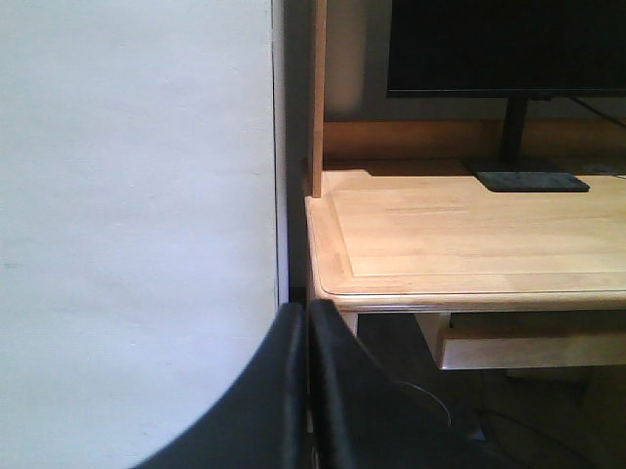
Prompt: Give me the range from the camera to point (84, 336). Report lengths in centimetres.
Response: Around 89.7 cm

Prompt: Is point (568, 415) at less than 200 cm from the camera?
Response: Yes

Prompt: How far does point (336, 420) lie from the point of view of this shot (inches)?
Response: Around 2.7 in

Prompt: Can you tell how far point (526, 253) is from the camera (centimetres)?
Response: Around 62.8 cm

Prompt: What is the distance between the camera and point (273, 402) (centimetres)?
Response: Around 7.4 cm

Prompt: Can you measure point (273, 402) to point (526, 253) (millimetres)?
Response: Around 628 mm

